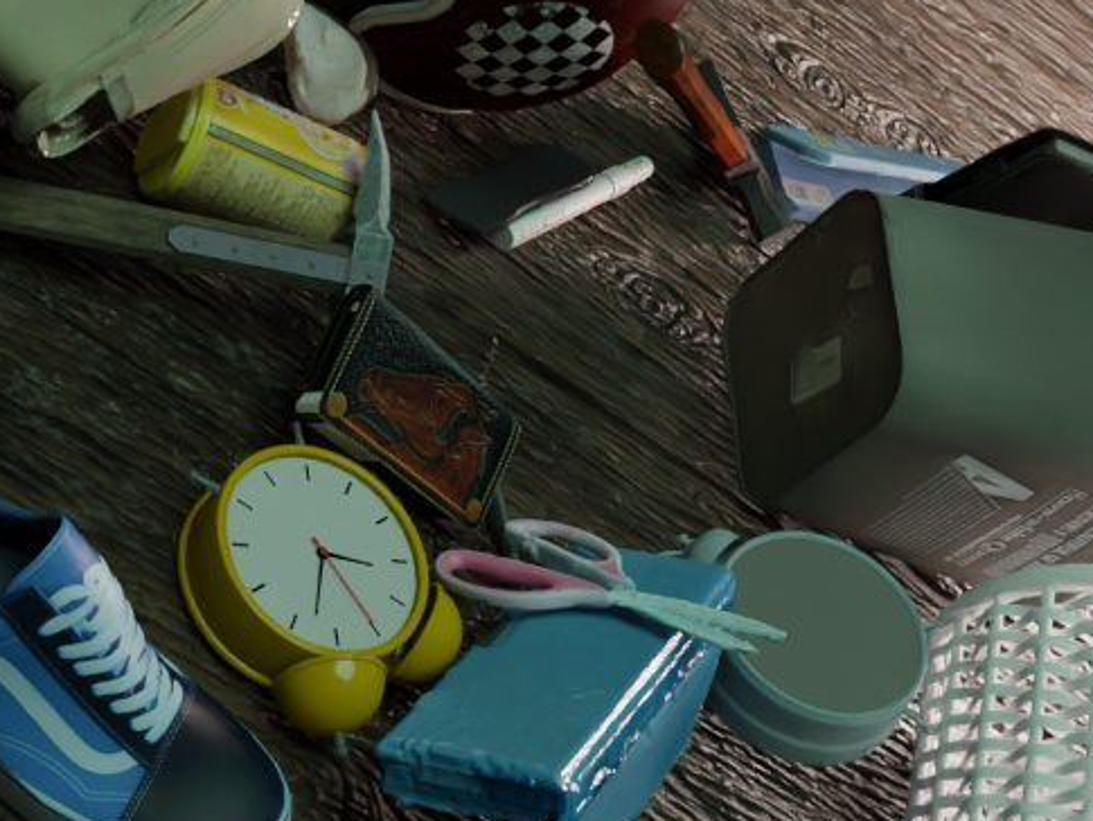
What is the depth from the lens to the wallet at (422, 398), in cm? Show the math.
Opposite edges: (349, 290), (497, 538)
True size across the line of sight: about 14.1 cm
Apparent size = sqrt((497 - 349)^2 + (538 - 290)^2) = 289 px
Focal length: about 2070 px
Depth = focal length * true size / apparent size = 2070 * 14.1 / 289 = 101.0 cm
